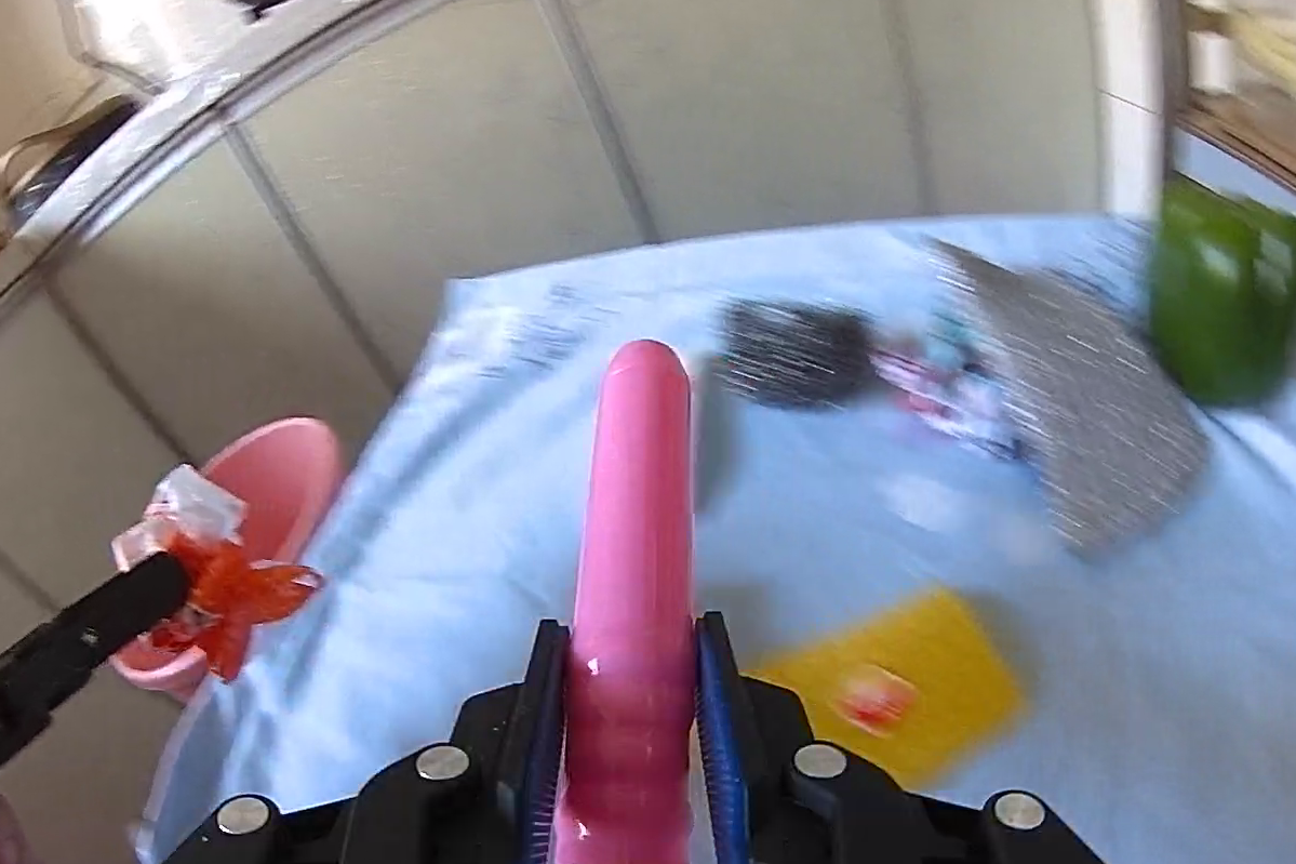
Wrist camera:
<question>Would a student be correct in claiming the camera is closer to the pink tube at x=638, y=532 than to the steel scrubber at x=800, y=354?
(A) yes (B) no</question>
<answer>A</answer>
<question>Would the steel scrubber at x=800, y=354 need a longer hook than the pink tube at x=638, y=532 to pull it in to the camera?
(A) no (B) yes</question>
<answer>B</answer>
